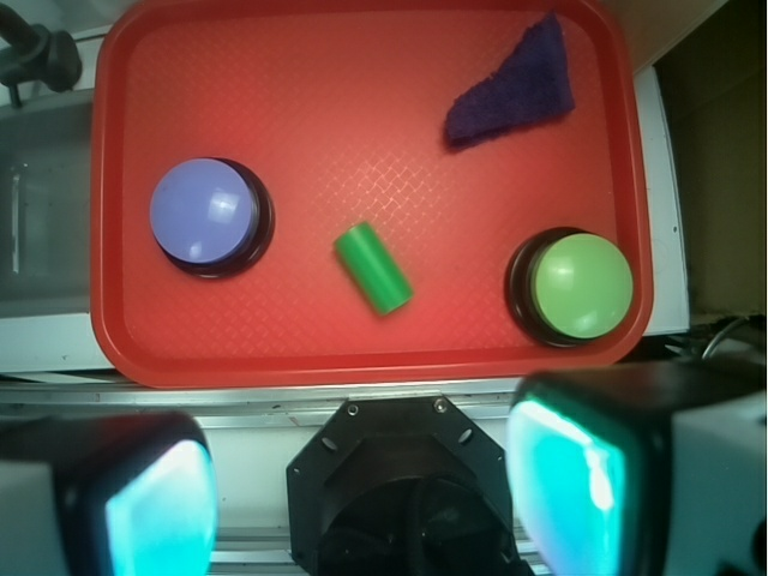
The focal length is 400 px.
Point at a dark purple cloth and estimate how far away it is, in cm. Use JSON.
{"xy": [514, 90], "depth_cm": 28.0}
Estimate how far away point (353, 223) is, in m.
0.289
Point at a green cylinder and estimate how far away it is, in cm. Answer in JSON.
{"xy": [372, 268], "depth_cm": 27.3}
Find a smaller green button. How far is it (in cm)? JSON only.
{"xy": [581, 286], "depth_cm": 25.6}
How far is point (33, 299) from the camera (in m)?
0.292
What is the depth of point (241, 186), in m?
0.257
